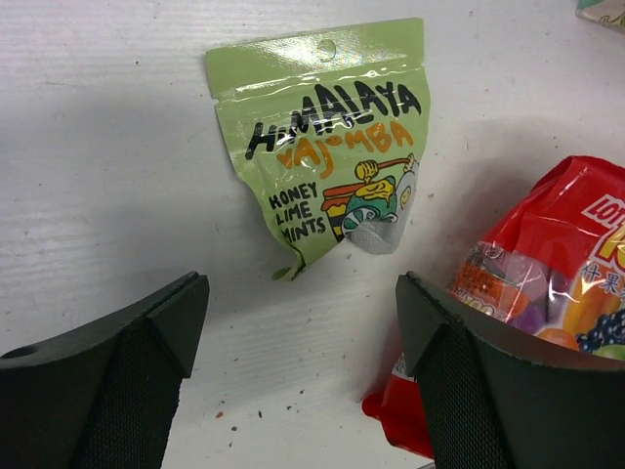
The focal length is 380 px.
Depth to the green packet located at (324, 109), please. Use millimeters. Roughly is fine. Say it as you would aloud. Answer: One hundred forty-eight millimetres
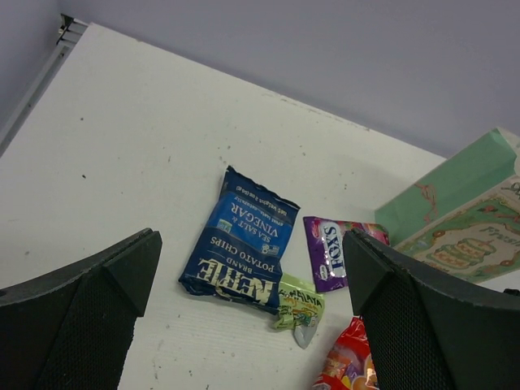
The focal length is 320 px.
Depth to the blue chip bag, please. Use millimeters. Roughly is fine. Say it as you would aloud. Answer: Four hundred fifty-two millimetres
